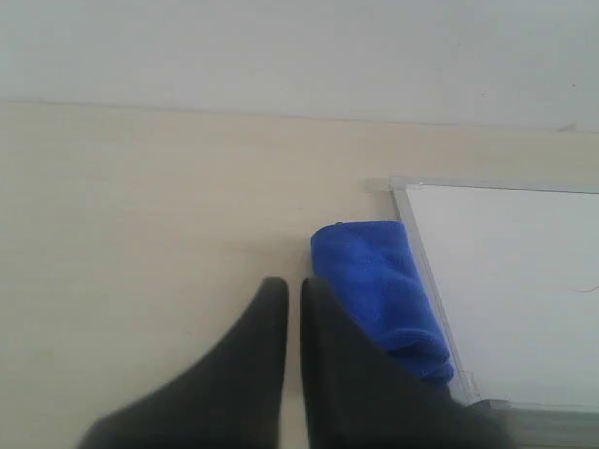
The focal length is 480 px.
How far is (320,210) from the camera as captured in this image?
0.482 m

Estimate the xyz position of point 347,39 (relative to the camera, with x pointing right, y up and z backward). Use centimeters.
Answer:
(6.1, 23.9, -60.8)

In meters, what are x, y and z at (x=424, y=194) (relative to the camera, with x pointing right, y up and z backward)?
(0.133, 0.032, -0.508)

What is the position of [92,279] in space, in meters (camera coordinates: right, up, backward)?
(-0.169, -0.045, -0.397)

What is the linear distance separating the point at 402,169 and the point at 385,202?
3.19 inches

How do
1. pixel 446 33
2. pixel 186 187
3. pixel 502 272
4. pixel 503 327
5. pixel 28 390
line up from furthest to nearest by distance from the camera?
pixel 446 33 > pixel 186 187 > pixel 502 272 > pixel 503 327 > pixel 28 390

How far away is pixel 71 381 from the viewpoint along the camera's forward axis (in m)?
0.321

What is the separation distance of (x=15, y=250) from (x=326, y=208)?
0.284m

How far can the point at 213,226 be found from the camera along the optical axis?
1.497ft

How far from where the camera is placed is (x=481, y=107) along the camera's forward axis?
2.171ft

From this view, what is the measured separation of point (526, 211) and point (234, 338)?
467 mm

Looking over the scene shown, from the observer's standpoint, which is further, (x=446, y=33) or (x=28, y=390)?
(x=446, y=33)

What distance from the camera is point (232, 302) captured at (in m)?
0.378

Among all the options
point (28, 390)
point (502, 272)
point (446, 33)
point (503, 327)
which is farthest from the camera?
point (446, 33)

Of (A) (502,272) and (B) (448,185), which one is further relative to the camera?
(B) (448,185)

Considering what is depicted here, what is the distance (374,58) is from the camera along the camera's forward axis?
621 millimetres

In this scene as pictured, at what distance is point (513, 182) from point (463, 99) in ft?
0.576

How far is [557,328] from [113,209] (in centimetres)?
40.2

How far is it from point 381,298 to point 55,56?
0.563 meters

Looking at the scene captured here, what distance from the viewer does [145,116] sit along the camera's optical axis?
2.128 feet

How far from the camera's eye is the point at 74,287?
389 millimetres

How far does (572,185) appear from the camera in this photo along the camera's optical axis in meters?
0.539

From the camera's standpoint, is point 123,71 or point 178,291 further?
point 123,71
